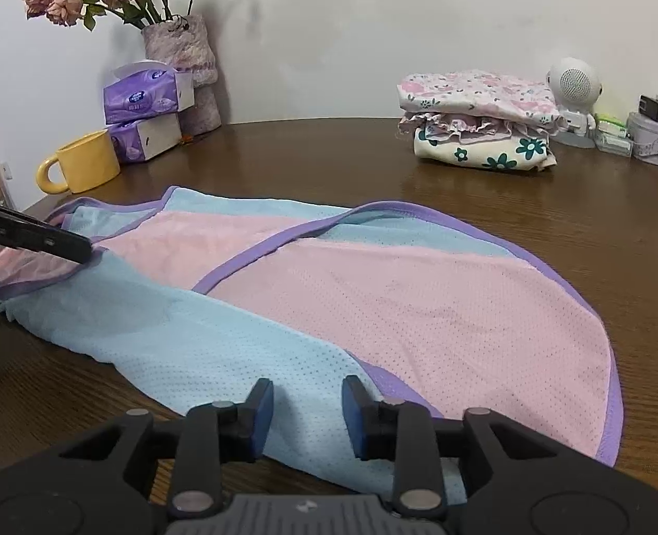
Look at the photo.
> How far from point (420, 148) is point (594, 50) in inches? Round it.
about 15 in
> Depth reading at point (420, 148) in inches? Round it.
about 16 in
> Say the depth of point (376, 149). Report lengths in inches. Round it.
about 19 in
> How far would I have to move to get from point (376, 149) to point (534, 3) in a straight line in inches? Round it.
about 15 in
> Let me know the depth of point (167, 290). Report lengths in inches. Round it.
about 9 in
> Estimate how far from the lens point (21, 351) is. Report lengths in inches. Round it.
about 9 in
